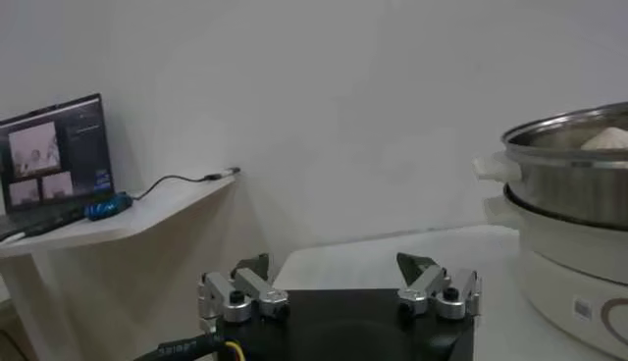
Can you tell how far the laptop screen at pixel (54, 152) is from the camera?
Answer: 79.0 cm
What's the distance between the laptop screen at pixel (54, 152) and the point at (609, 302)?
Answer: 106.5 cm
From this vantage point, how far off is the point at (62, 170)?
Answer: 78.5 cm
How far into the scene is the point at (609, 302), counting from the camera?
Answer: 30.0 cm
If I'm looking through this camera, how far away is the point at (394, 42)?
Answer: 63.6 cm
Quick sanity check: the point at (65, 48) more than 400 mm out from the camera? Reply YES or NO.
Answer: YES
